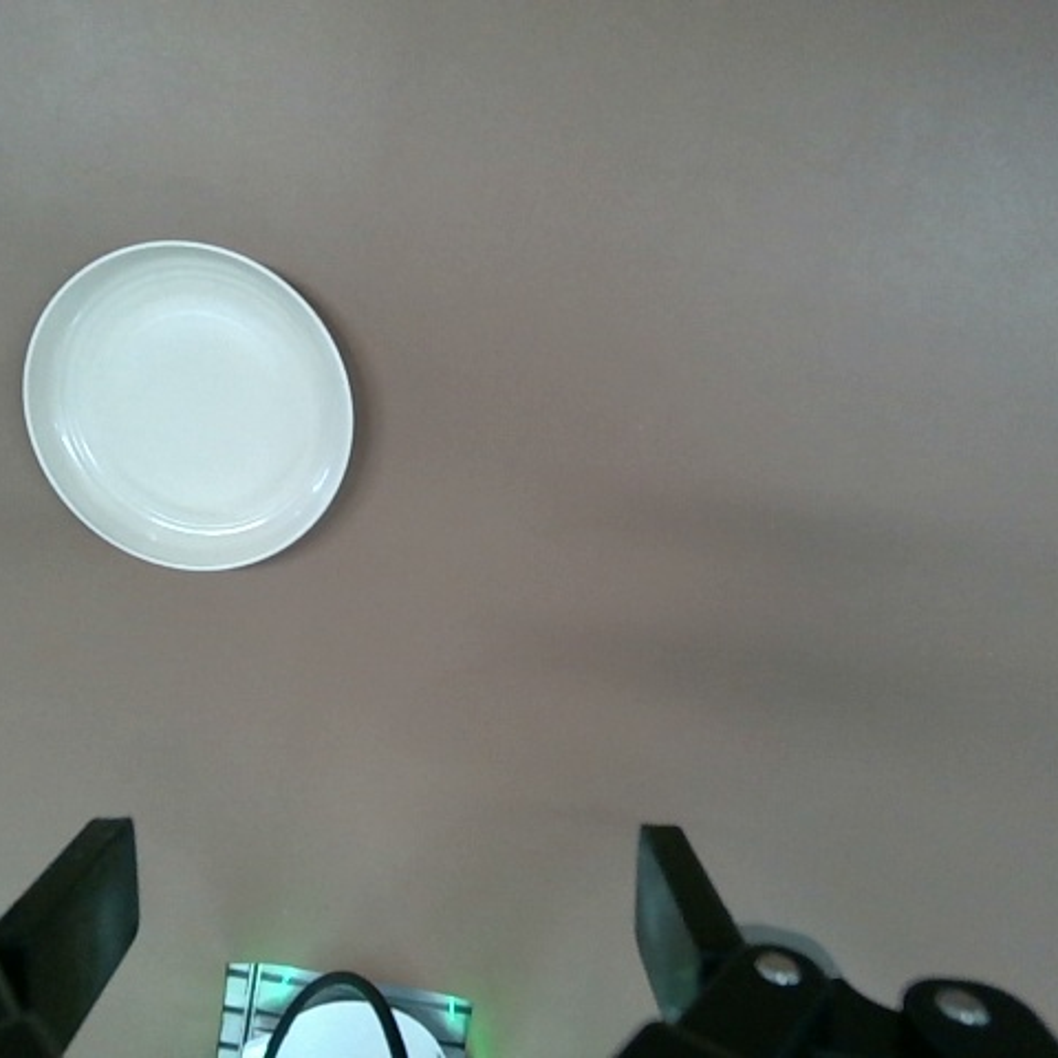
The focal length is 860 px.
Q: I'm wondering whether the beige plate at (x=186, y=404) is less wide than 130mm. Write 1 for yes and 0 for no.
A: 0
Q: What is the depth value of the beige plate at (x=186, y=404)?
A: I'd say 0.527m.
